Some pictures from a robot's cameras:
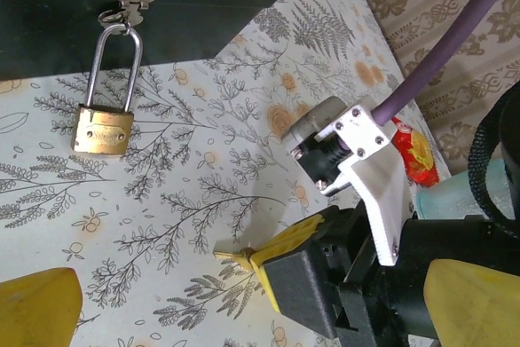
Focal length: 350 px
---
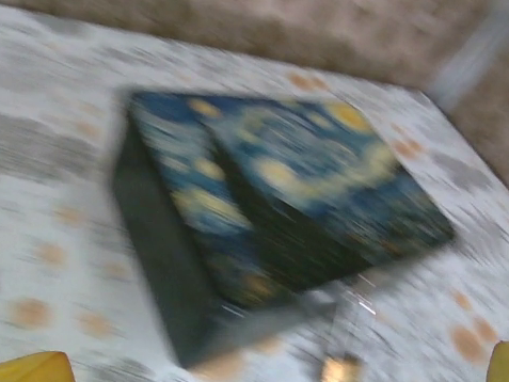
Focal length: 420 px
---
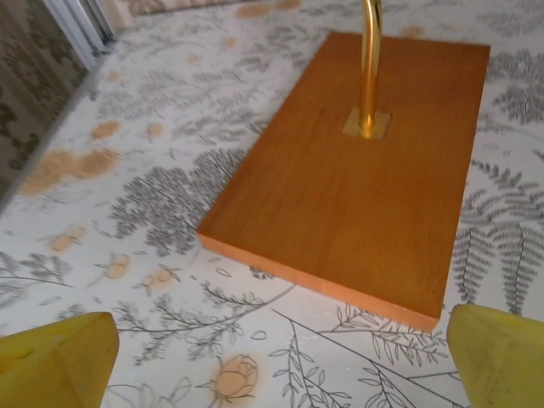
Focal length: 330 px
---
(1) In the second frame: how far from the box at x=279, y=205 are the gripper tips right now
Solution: 0.185 m
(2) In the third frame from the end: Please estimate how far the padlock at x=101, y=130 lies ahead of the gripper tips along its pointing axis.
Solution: 0.107 m
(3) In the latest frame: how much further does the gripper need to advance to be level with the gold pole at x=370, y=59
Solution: 0.115 m
